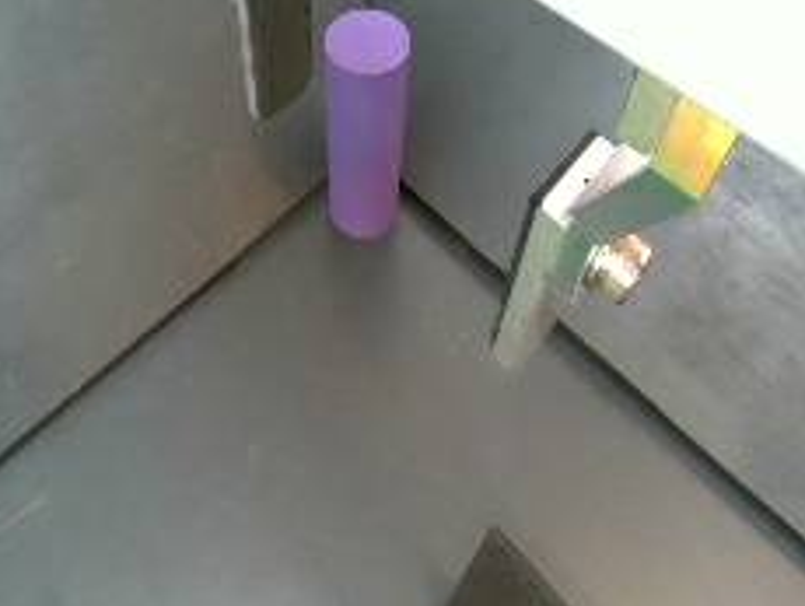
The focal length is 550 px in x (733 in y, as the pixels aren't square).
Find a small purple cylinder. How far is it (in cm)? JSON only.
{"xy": [369, 124], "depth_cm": 32.1}
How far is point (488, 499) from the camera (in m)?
0.30
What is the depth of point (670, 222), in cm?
30.7
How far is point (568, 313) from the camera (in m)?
0.33
